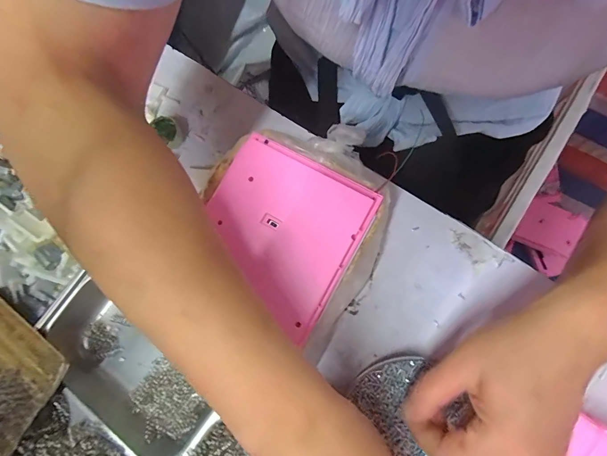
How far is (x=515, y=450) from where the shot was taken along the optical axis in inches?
7.23

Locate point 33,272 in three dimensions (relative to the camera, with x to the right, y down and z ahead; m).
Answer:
(-0.254, 0.042, 0.321)

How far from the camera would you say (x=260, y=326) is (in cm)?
18.4

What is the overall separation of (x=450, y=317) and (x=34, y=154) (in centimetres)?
32.2

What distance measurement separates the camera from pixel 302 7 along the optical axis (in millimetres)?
237

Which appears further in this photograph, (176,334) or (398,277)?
(398,277)

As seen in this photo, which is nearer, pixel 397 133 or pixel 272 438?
pixel 272 438

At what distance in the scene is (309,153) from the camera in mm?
308

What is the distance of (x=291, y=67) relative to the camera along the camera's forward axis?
19.06 inches

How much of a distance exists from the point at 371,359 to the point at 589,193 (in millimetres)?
963

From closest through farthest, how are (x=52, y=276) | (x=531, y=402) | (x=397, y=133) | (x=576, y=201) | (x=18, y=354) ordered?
(x=531, y=402) → (x=18, y=354) → (x=52, y=276) → (x=397, y=133) → (x=576, y=201)

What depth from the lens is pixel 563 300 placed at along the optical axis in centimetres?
21.0

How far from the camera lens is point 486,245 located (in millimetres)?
318

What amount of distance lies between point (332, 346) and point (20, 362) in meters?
0.266

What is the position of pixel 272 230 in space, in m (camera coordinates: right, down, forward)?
(-0.026, 0.002, 0.278)

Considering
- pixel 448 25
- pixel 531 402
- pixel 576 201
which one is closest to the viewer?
pixel 531 402

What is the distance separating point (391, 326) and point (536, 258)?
815mm

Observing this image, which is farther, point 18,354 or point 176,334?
point 18,354

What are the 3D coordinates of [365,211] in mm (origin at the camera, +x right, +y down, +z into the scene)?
(51, -14, 282)

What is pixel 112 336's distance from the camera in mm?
326

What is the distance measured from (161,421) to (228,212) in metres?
0.189

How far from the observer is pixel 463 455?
203 mm

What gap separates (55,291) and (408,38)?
1.218 feet
